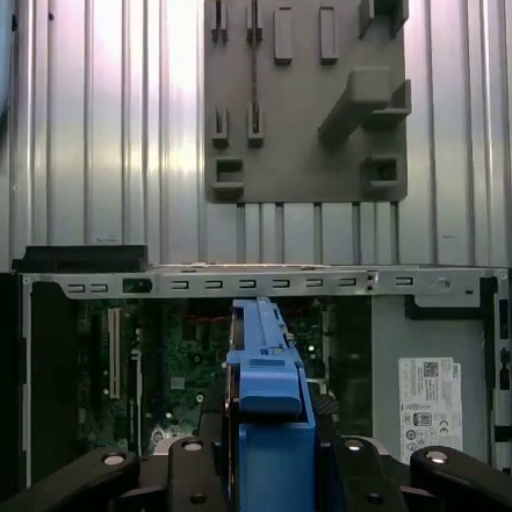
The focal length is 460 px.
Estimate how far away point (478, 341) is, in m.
0.32
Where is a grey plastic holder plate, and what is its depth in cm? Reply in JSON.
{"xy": [309, 88], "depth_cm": 47.6}
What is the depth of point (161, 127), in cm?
48.7
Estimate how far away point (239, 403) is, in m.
0.13
